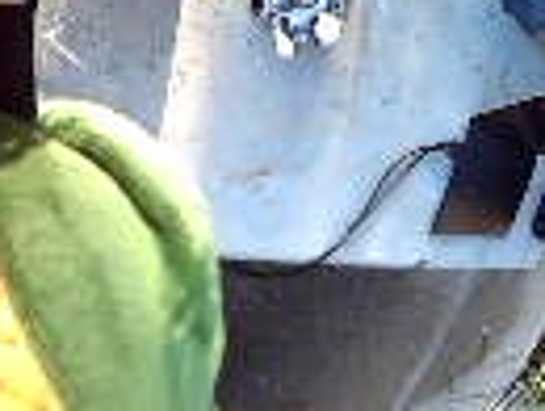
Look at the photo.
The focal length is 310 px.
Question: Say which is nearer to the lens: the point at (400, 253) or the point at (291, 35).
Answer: the point at (291, 35)

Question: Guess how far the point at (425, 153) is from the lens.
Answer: 494 mm

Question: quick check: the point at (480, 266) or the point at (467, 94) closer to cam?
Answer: the point at (467, 94)

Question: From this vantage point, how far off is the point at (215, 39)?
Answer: 333 mm

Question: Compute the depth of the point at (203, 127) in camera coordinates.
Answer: 367 mm

